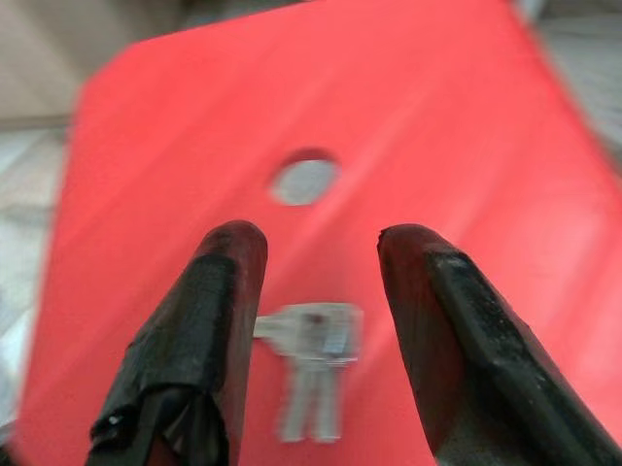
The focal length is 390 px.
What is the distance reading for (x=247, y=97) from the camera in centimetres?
20.8

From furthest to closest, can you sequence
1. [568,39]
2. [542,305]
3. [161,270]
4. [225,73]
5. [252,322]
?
[568,39], [225,73], [161,270], [542,305], [252,322]

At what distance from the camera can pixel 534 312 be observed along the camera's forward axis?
0.13 metres

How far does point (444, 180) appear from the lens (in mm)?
163

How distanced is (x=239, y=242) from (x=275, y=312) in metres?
0.07

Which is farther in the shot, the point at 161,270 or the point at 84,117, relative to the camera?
the point at 84,117

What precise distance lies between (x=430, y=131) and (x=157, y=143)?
5.43 inches

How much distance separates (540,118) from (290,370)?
150 mm

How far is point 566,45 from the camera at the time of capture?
0.81 metres

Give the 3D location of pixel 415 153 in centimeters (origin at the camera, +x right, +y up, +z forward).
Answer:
(4.9, 3.4, 17.2)

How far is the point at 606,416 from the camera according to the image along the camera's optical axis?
0.12 metres

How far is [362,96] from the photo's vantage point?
193 millimetres

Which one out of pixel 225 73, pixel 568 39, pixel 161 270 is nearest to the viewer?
pixel 161 270

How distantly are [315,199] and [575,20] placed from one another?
3.218ft

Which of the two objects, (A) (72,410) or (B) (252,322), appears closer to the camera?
(B) (252,322)

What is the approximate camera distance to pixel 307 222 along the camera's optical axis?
16.7 centimetres

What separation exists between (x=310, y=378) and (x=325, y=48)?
0.17m

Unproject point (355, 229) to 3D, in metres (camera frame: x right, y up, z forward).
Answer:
(0.020, 0.000, 0.160)

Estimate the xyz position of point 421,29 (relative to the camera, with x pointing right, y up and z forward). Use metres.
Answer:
(0.062, 0.107, 0.205)

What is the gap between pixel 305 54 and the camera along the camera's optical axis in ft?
0.70

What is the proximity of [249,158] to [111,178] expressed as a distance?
75 mm

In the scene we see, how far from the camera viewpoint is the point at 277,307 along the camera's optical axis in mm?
150
